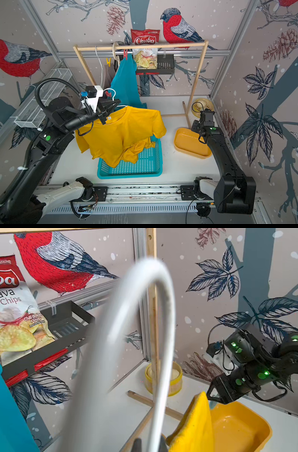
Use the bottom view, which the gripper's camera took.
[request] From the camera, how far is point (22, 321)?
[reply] Around 42.8 centimetres.
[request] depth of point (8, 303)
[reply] Around 41.7 centimetres.
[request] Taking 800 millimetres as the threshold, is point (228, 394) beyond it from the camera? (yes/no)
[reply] No.
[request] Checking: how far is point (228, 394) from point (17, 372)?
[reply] Around 48.0 centimetres.
